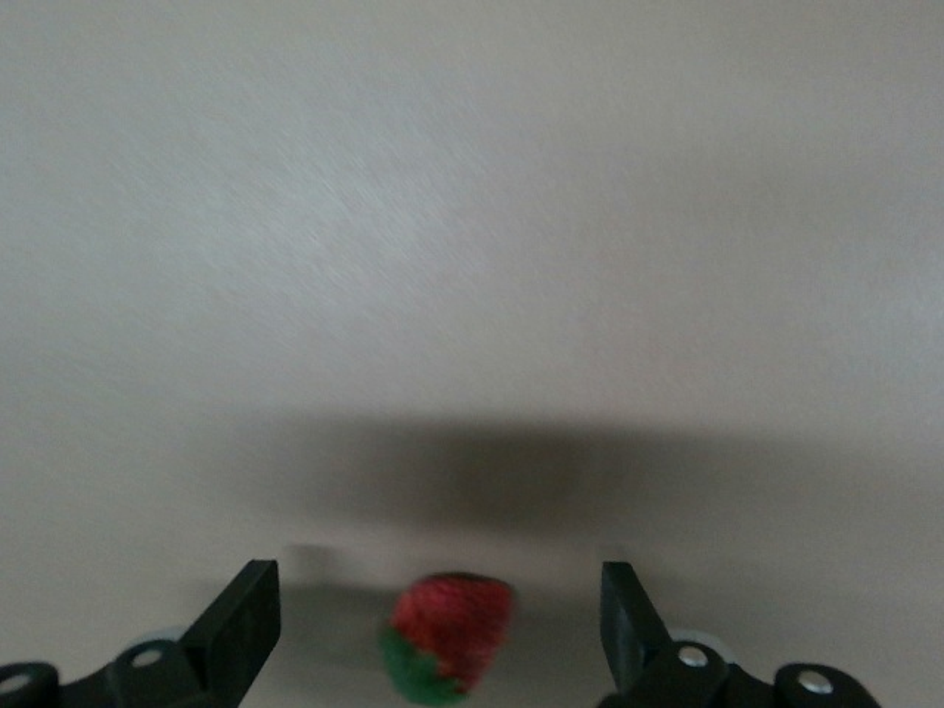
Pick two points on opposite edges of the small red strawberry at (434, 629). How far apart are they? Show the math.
Actual size ≈ 3.1 cm
Endpoints: (394, 611), (492, 657)
Size in pixels = √((492 − 394)² + (657 − 611)²) = 108 px
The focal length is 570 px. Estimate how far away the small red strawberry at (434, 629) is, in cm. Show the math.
Depth = focal length × actual size / size in pixels = 570 × 3.1 / 108 = 16.4 cm
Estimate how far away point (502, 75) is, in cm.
17.1
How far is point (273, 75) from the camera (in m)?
0.168
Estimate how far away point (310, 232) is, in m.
0.170
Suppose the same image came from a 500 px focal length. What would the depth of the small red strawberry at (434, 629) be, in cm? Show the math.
Depth = focal length × actual size / size in pixels = 500 × 3.1 / 108 = 14.4 cm
